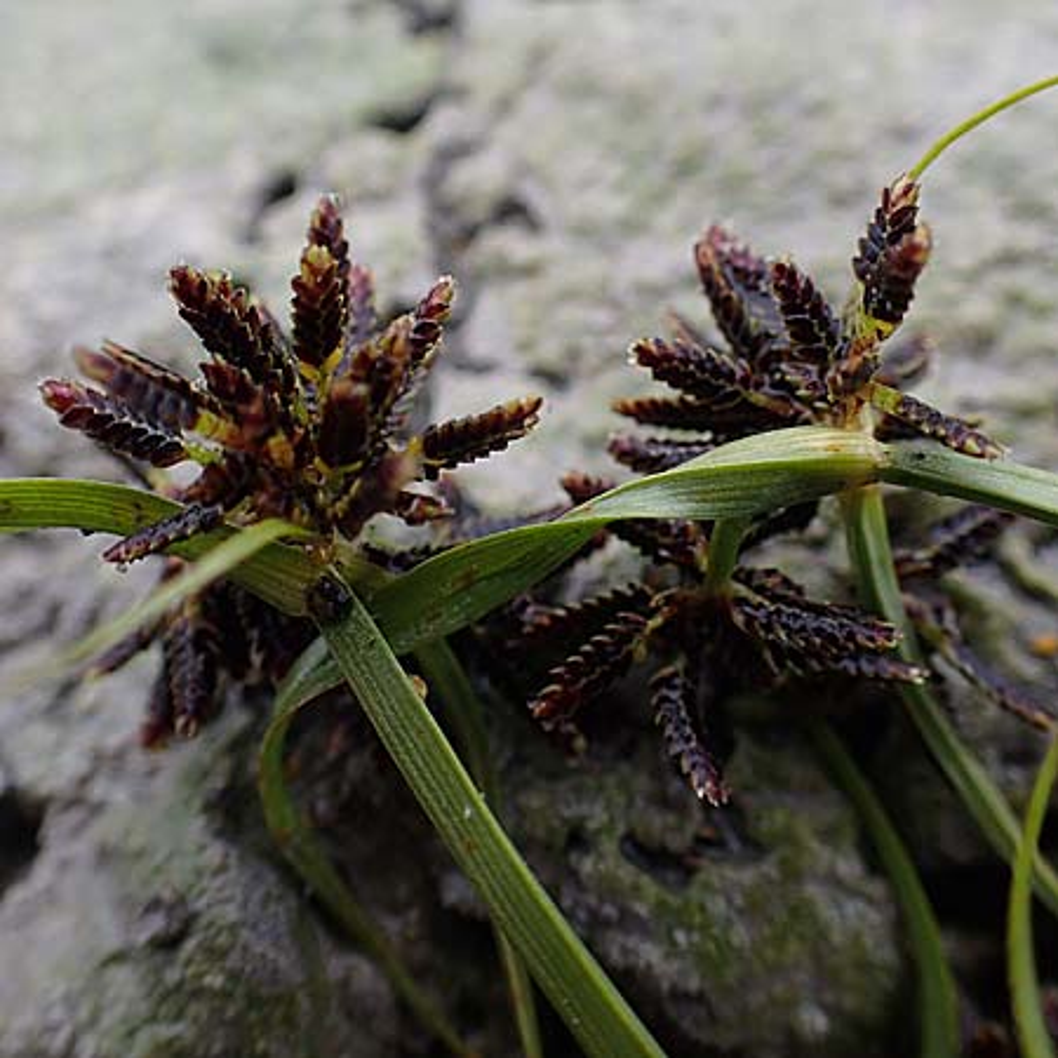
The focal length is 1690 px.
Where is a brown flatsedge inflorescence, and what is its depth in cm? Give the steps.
Position in the image: (737, 403)
Opposite edges: (671, 755), (901, 177)
Size in the image = √((901 − 671)² + (755 − 177)²) = 622 px
Real size ≈ 2.8 cm
Distance from the camera = focal length × real size / size in the image = 1690 × 2.8 / 622 = 7.6 cm
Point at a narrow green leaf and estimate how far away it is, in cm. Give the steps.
Position in the image: (645, 497)
Opposite edges: (372, 610), (866, 436)
Size in the image = √((866 − 372)² + (610 − 436)²) = 524 px
Real size ≈ 2.2 cm
Distance from the camera = focal length × real size / size in the image = 1690 × 2.2 / 524 = 7.1 cm
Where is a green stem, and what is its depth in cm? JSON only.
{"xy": [725, 553], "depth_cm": 7.3}
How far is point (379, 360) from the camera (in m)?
0.066
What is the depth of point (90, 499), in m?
0.070
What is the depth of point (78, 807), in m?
0.084
